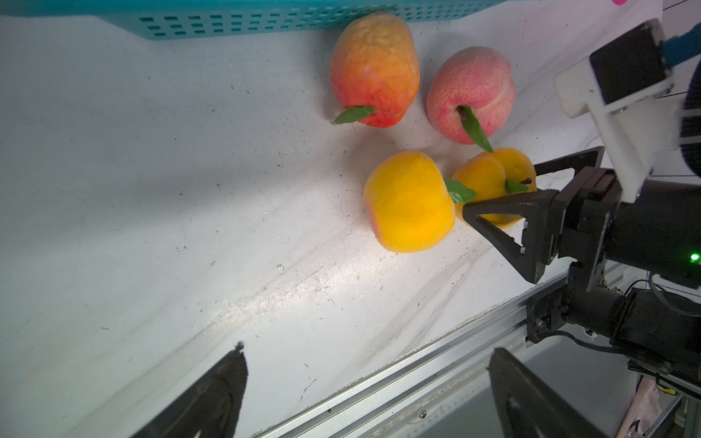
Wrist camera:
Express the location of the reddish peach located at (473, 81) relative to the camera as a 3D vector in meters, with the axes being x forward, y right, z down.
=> [0.191, 0.088, -0.101]
